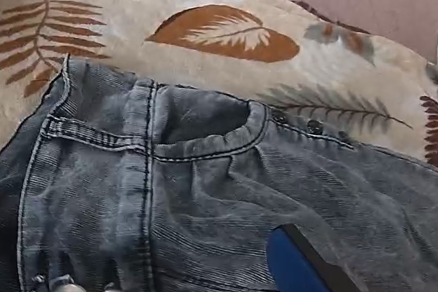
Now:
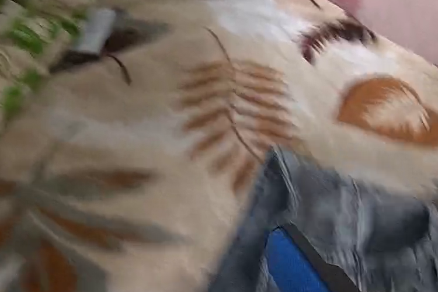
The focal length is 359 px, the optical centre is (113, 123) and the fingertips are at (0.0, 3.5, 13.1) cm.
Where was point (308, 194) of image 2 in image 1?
[96, 92]
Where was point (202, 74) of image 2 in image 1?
[17, 12]
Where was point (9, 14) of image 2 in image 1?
out of view
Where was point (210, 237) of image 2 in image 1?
out of view
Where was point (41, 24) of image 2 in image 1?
out of view
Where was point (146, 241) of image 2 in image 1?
out of view
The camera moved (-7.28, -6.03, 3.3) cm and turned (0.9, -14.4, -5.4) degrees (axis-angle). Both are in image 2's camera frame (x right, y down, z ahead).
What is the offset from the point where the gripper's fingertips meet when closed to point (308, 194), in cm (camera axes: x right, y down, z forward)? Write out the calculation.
In image 1: (96, 92)
Lens distortion: too large to triangulate
Estimated depth ≈ 20.3 cm
Right of the camera ≈ 12.5 cm
Down from the camera ≈ 4.6 cm
From the fingertips = (right, down, depth) − fingertips = (12.5, 4.6, 20.3) − (0.0, 3.5, 13.1) = (12.5, 1.1, 7.2) cm
Between the fingers? no
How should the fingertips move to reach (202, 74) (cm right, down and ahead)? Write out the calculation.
In image 1: (17, 12)
Lens distortion: too large to triangulate
Estimated depth ≈ 29.1 cm
Right of the camera ≈ 7.5 cm
Down from the camera ≈ -4.1 cm
From the fingertips = (right, down, depth) − fingertips = (7.5, -4.1, 29.1) − (0.0, 3.5, 13.1) = (7.5, -7.6, 16.0) cm
Between the fingers? no
